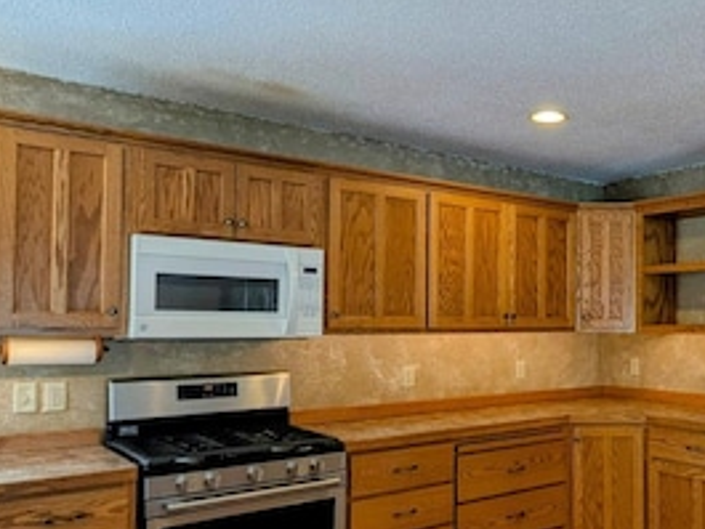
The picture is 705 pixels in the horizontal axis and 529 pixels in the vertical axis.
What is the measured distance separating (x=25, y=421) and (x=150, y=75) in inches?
56.1

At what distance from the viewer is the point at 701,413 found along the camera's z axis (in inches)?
145

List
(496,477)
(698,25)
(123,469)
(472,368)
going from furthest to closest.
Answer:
(472,368), (496,477), (123,469), (698,25)

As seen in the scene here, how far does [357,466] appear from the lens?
126 inches

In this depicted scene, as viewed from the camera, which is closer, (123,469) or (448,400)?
(123,469)

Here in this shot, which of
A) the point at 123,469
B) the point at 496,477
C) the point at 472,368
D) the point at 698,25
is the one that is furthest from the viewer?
the point at 472,368

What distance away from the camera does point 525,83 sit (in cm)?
286

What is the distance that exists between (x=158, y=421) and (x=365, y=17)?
1901 millimetres

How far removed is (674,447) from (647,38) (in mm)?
2163

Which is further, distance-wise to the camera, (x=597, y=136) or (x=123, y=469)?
(x=597, y=136)

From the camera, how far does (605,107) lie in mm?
3077

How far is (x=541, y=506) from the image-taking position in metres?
3.63

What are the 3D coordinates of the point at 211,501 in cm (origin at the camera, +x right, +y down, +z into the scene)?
(-48, 87, 285)

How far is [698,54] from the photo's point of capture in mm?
2398

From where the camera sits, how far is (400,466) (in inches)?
130

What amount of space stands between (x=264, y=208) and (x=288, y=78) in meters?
0.57

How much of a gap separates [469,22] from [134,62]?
4.38 feet

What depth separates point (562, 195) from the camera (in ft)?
15.0

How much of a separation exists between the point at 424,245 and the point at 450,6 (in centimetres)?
162

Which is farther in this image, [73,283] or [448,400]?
[448,400]

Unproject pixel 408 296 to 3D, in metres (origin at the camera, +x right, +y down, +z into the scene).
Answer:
(0.30, 0.16, 3.66)

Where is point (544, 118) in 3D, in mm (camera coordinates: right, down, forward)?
(897, -681, 3303)

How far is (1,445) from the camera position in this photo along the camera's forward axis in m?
3.14
